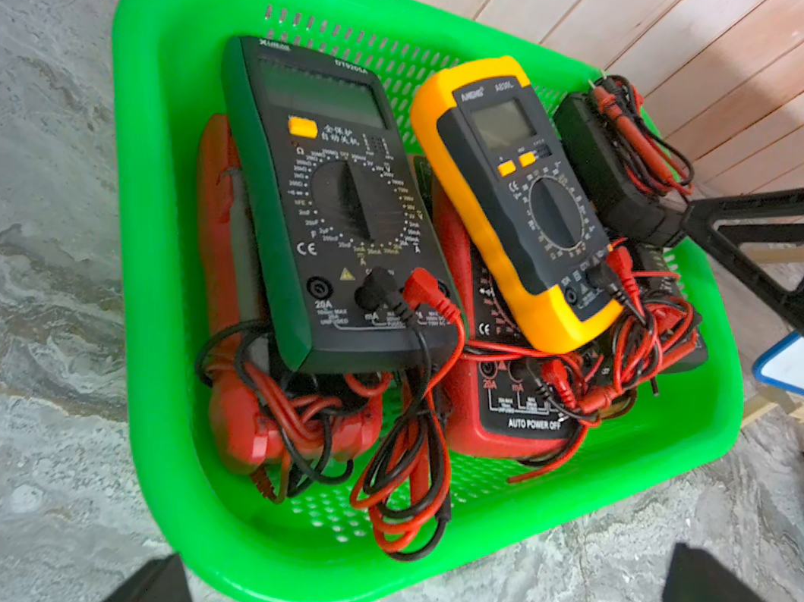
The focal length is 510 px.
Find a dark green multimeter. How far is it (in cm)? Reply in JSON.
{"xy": [341, 221], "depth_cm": 21.4}
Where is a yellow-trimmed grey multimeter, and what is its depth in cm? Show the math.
Position in the image: (477, 117)
Opposite edges: (452, 68), (588, 341)
Apparent size = sqrt((588 - 452)^2 + (341 - 68)^2) = 305 px
Actual size: about 13.6 cm
Distance from the camera = focal length * actual size / apparent size = 510 * 13.6 / 305 = 22.7 cm
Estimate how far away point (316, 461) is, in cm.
21.8
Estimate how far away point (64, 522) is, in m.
0.213
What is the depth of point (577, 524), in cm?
35.9
